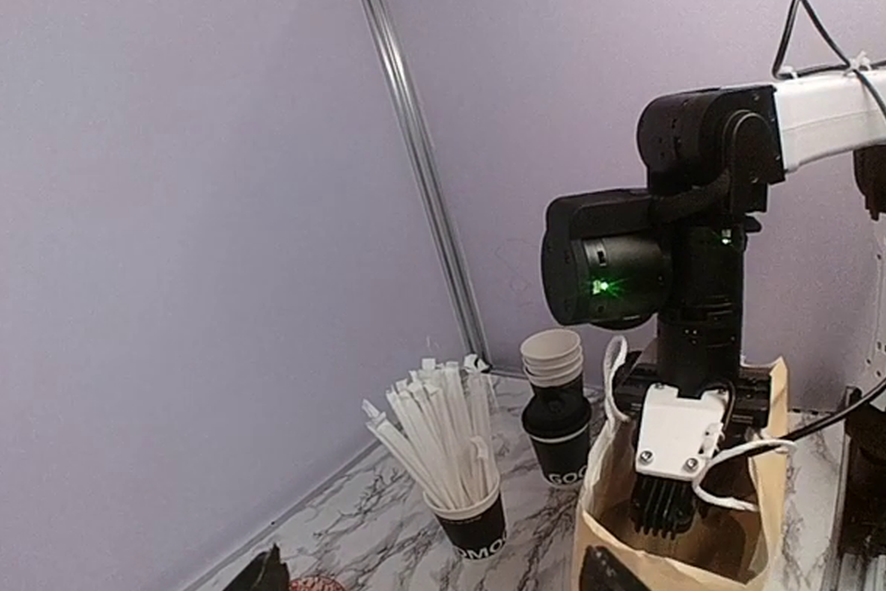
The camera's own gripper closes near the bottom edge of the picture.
Fingertips to the bag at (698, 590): how far, in mm? Number only.
Answer:
190
